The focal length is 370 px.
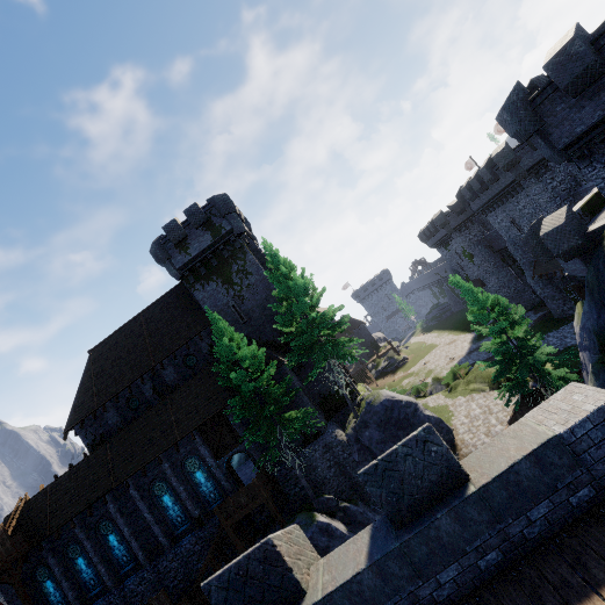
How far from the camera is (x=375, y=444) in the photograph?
23446 millimetres

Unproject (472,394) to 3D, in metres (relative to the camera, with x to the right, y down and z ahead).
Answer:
(13.75, 7.44, 30.68)

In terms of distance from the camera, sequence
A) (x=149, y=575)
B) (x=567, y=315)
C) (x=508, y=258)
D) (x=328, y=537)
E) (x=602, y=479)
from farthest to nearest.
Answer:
1. (x=508, y=258)
2. (x=567, y=315)
3. (x=149, y=575)
4. (x=328, y=537)
5. (x=602, y=479)

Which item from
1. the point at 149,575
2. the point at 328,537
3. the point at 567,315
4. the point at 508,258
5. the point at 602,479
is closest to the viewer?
the point at 602,479

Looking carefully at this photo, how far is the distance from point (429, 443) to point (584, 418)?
82.4 inches

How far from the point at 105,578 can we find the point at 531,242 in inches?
1424

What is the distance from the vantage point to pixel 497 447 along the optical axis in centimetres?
585

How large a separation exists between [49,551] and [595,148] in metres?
41.3

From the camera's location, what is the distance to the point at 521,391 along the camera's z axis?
22.5 m

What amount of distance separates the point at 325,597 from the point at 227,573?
1.54 metres

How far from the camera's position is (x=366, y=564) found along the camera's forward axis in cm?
539

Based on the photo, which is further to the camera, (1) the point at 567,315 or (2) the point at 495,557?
(1) the point at 567,315

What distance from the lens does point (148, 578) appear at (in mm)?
26383

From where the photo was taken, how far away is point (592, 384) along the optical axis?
1693 centimetres

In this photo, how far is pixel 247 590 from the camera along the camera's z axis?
5744 millimetres

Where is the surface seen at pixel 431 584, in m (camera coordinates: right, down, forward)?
(1.78, 3.91, 5.28)

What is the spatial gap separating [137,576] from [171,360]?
49.9ft

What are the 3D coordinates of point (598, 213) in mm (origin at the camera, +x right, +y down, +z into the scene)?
(17969, -5450, 22809)

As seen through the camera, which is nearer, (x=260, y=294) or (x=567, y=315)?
(x=260, y=294)

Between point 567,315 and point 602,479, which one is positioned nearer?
point 602,479

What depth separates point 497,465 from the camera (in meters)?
5.47

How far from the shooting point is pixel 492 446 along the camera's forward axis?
19.6 ft

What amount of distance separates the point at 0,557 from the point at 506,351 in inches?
1388
